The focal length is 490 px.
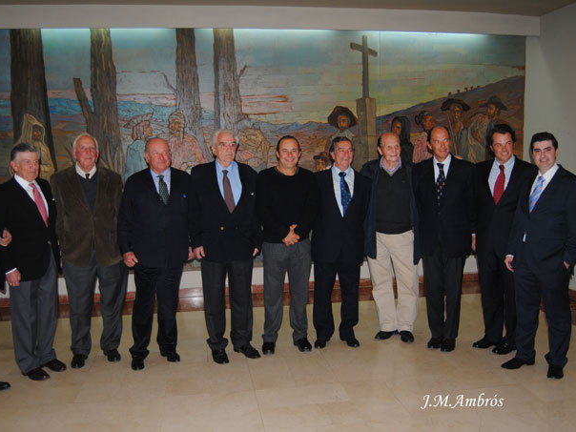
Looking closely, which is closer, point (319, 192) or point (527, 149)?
point (319, 192)

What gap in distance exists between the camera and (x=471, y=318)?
5.13m

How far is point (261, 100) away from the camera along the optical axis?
626cm

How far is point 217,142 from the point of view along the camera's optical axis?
158 inches

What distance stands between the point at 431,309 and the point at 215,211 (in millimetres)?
2092

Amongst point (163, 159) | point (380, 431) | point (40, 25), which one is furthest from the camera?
point (40, 25)

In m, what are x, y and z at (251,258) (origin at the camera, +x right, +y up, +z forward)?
(-0.31, -0.36, 4.15)

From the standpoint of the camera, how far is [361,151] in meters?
6.49

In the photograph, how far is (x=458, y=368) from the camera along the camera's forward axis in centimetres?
389

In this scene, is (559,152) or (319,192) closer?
(319,192)

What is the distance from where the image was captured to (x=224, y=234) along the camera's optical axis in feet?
13.1

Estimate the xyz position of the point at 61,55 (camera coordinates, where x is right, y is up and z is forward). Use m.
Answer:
(-2.71, 1.92, 5.91)

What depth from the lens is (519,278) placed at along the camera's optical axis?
3.76 meters

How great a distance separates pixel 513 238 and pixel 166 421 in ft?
9.38

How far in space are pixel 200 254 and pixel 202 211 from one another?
35 cm

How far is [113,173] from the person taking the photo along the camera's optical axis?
13.6ft

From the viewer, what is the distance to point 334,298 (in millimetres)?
6098

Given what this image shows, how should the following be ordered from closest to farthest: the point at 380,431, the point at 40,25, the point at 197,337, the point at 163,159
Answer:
the point at 380,431, the point at 163,159, the point at 197,337, the point at 40,25

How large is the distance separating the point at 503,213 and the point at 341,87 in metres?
3.11

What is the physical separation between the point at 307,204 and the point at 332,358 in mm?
1322

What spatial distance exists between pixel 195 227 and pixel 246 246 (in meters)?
0.45

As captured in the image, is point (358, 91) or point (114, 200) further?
point (358, 91)

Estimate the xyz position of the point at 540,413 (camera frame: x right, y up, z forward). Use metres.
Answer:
(1.64, -1.28, 3.16)
